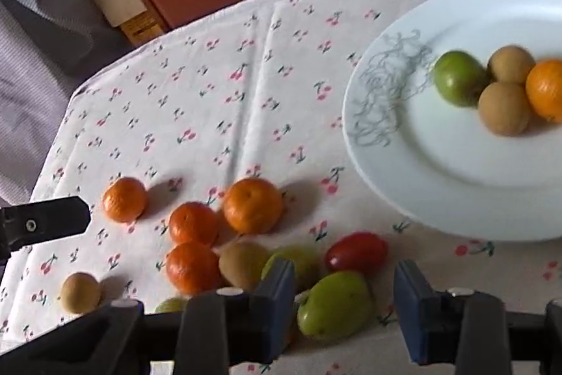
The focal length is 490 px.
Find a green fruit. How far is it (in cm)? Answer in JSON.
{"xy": [337, 308], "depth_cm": 20.0}
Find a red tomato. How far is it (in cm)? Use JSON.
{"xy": [362, 252], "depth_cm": 22.1}
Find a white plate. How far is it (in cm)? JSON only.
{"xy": [427, 155], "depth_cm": 25.5}
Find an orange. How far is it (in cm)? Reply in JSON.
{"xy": [557, 90], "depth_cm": 21.6}
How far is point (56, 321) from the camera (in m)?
0.28
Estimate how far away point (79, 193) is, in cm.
36.3
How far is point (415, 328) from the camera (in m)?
0.10
